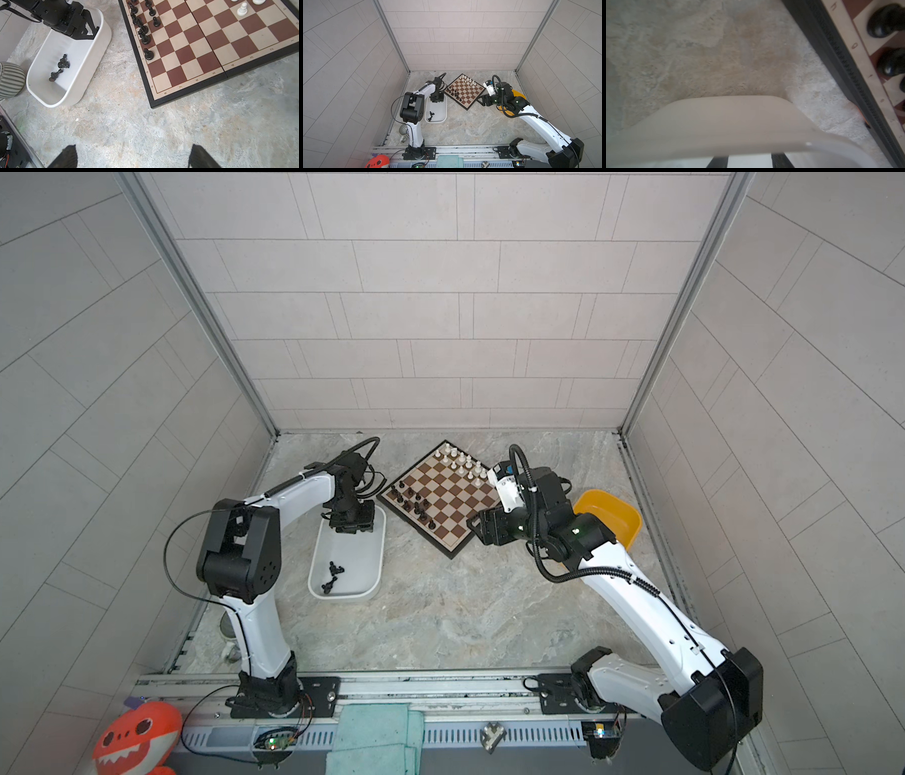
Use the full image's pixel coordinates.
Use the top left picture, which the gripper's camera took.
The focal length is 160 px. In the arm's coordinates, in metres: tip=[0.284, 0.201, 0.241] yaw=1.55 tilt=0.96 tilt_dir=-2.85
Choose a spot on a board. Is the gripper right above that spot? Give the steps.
Board: pixel (220, 34)
Where the gripper would land: (181, 145)
Offset right in the image ~ 0.100 m
Offset up in the image ~ 0.179 m
Image right, in the arm's axes = (cos(yaw), sin(yaw)) = (cos(1.55), sin(1.55)) = (0.021, 1.000)
Image up, in the arm's axes = (-sin(yaw), cos(yaw)) = (-1.000, 0.021)
Move = offset right * image right + offset up * image up = 0.100 * (0.021, 1.000) + 0.179 * (-1.000, 0.021) = (-0.177, 0.104) m
New position = tip + move = (0.284, 0.201) + (-0.177, 0.104) = (0.107, 0.305) m
Length of the move = sqrt((-0.177)**2 + 0.104**2) = 0.205 m
Lined up (within 0.02 m)? 0.205 >= 0.02, so no
